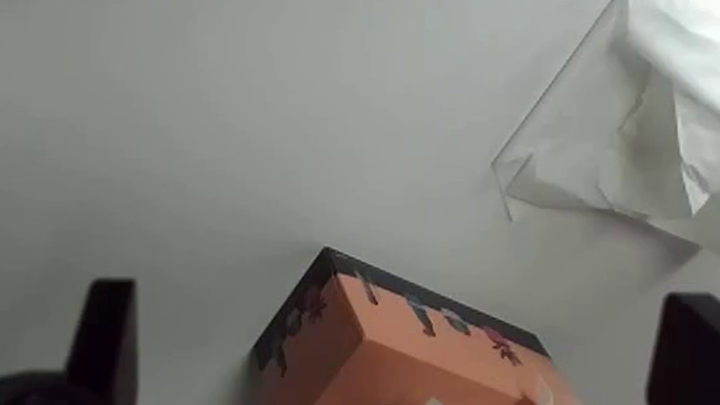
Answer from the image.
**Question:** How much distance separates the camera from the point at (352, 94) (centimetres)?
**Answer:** 72.6 centimetres

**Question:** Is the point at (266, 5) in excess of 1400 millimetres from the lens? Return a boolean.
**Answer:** false

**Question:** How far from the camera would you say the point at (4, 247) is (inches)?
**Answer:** 28.1 inches

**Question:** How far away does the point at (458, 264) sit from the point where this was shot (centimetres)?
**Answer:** 84.3 centimetres

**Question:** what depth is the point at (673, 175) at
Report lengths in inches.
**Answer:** 30.4 inches

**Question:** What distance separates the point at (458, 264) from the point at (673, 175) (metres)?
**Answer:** 0.182 metres

